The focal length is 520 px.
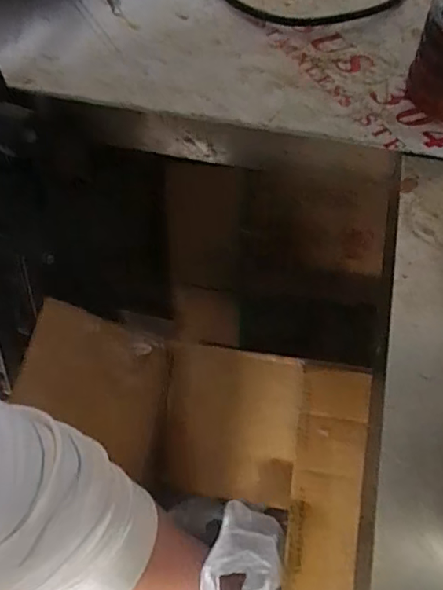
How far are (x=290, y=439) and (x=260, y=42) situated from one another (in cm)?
35.6

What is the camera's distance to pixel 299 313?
2.682 ft

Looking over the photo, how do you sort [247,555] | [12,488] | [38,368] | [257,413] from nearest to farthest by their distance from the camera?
[12,488] < [247,555] < [38,368] < [257,413]

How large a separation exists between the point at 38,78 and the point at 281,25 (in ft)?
0.731

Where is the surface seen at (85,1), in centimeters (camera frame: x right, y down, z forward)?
(-13.4, -28.9, 49.2)

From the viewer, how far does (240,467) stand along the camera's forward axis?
479 mm

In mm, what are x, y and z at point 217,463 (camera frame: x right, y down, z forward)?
(-4, 149, 485)

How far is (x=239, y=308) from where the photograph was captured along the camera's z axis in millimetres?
829

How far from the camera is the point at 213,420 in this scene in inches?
19.46

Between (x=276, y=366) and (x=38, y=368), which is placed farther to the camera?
(x=276, y=366)

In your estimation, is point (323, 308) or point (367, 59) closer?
point (367, 59)

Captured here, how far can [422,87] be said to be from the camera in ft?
1.315

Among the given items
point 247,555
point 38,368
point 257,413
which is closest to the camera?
point 247,555

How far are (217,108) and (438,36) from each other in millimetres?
173

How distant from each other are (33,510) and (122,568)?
92 mm

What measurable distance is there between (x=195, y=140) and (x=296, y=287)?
39.4 centimetres

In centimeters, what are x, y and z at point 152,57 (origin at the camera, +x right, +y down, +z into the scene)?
(-6.2, -21.3, 45.3)

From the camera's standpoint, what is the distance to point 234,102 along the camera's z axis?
0.419 meters

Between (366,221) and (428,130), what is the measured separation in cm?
29.0

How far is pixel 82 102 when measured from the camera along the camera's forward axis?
0.432m

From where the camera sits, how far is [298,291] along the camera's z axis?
0.793 meters

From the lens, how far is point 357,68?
16.98 inches
